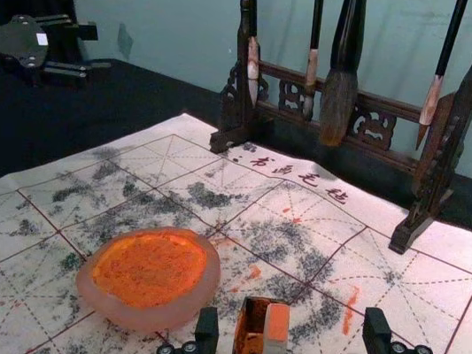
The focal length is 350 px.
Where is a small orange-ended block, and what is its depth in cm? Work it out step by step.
Position in the image: (275, 327)
Edge pixels: (264, 332), (287, 333)
Size in the image = √((287 − 264)² + (333 − 332)²) = 23 px
True size ≈ 1.1 cm
Depth = focal length × true size ÷ size in the image = 350 × 1.1 ÷ 23 = 16.7 cm
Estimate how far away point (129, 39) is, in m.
0.716
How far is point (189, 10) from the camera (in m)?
0.576
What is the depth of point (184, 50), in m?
0.623
